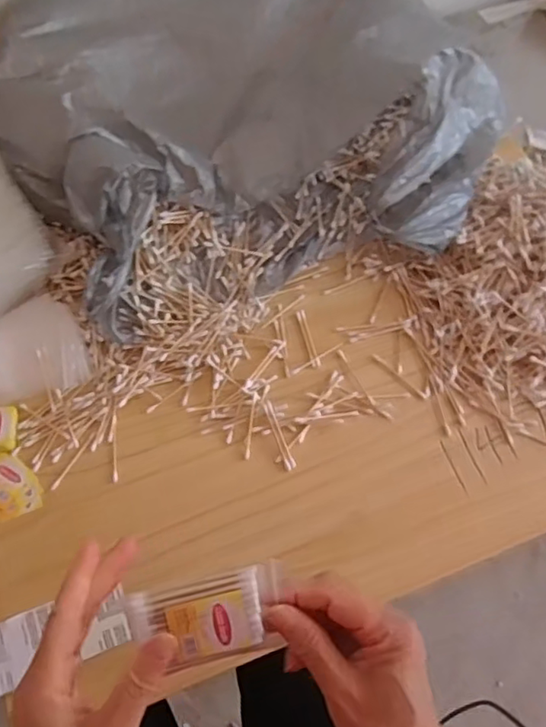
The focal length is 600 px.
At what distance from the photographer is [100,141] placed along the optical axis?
1.952ft

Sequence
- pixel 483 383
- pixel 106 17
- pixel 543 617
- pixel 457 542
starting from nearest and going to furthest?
1. pixel 457 542
2. pixel 483 383
3. pixel 106 17
4. pixel 543 617

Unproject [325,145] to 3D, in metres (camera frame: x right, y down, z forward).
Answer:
(0.054, -0.233, 0.656)

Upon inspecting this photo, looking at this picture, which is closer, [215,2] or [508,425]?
[508,425]

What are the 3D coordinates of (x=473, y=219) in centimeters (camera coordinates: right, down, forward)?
(22.4, -16.1, 70.6)

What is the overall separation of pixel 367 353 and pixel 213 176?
25.7cm

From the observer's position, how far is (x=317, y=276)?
695mm

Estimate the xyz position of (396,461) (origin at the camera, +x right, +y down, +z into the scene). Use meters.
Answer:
(0.122, 0.099, 0.609)

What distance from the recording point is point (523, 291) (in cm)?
66.6

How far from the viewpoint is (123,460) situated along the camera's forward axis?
0.581 meters

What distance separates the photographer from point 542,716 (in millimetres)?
936

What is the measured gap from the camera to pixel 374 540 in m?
0.584

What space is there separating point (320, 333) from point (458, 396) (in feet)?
0.518

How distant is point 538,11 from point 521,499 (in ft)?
2.612

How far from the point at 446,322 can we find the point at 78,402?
0.401 meters

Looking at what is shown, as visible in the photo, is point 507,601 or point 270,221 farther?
point 507,601

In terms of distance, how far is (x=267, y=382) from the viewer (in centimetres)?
63.0

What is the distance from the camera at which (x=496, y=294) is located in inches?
25.98

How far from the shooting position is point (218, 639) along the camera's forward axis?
0.331 metres

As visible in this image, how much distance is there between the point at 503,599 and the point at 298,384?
0.625 metres

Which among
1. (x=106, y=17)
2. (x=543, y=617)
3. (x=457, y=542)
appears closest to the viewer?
(x=457, y=542)

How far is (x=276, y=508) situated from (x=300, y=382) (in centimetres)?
13.4

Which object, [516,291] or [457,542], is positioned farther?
[516,291]
